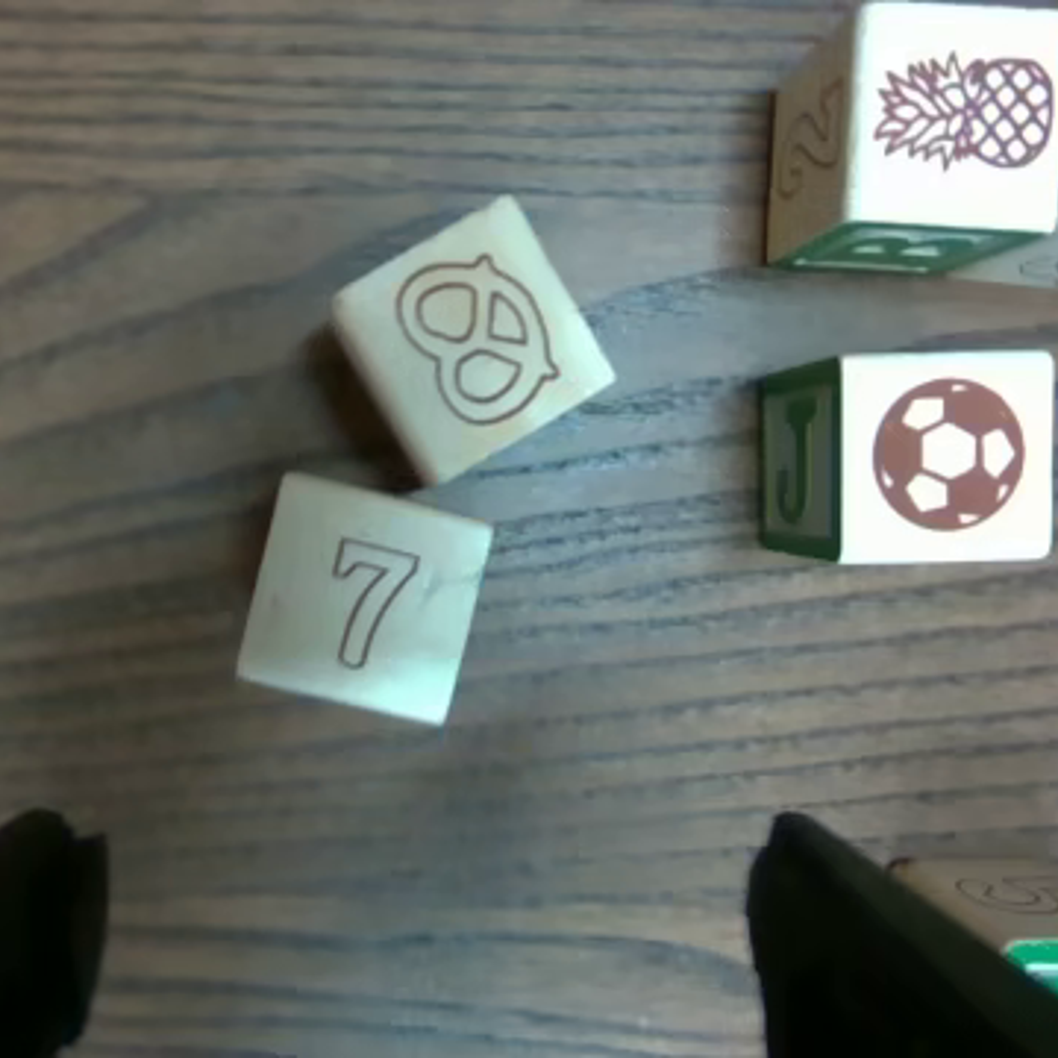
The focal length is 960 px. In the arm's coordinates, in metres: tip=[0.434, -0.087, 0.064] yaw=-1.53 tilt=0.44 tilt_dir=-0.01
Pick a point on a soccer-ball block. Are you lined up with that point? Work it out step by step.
Soccer-ball block: at (909, 436)
Spot straight below the gripper: (378, 722)
Error right in the image ≈ 0.073 m
Error up in the image ≈ 0.047 m
Image right, in the arm's axes = (cos(yaw), sin(yaw)) = (cos(-1.53), sin(-1.53)) = (0.041, -0.999)
Image up, in the arm's axes = (-sin(yaw), cos(yaw)) = (0.999, 0.041)
Move = error right × image right + error up × image up = 0.073 × (0.041, -0.999) + 0.047 × (0.999, 0.041) = (0.050, -0.071) m
Target = tip + move = (0.434, -0.087) + (0.050, -0.071) = (0.484, -0.158) m
Distance to move = √(0.050² + (-0.071)²) = 0.087 m
Lined up (within 0.02 m)? 0.087 ≥ 0.02, so no
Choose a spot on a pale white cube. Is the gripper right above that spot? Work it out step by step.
Pale white cube: at (374, 559)
Spot straight below the gripper: (378, 722)
Error right in the image ≈ -0.002 m
Error up in the image ≈ 0.029 m
Image right, in the arm's axes = (cos(yaw), sin(yaw)) = (cos(-1.53), sin(-1.53)) = (0.041, -0.999)
Image up, in the arm's axes = (-sin(yaw), cos(yaw)) = (0.999, 0.041)
Move = error right × image right + error up × image up = -0.002 × (0.041, -0.999) + 0.029 × (0.999, 0.041) = (0.029, 0.003) m
Target = tip + move = (0.434, -0.087) + (0.029, 0.003) = (0.463, -0.084) m
Distance to move = √(0.029² + 0.003²) = 0.029 m
Lined up (within 0.02 m)? 0.029 ≥ 0.02, so no
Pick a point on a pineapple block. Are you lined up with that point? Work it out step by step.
Pineapple block: at (915, 145)
Spot straight below the gripper: (378, 722)
Error right in the image ≈ 0.073 m
Error up in the image ≈ 0.086 m
Image right, in the arm's axes = (cos(yaw), sin(yaw)) = (cos(-1.53), sin(-1.53)) = (0.041, -0.999)
Image up, in the arm's axes = (-sin(yaw), cos(yaw)) = (0.999, 0.041)
Move = error right × image right + error up × image up = 0.073 × (0.041, -0.999) + 0.086 × (0.999, 0.041) = (0.089, -0.069) m
Target = tip + move = (0.434, -0.087) + (0.089, -0.069) = (0.523, -0.156) m
Distance to move = √(0.089² + (-0.069)²) = 0.113 m
Lined up (within 0.02 m)? 0.113 ≥ 0.02, so no
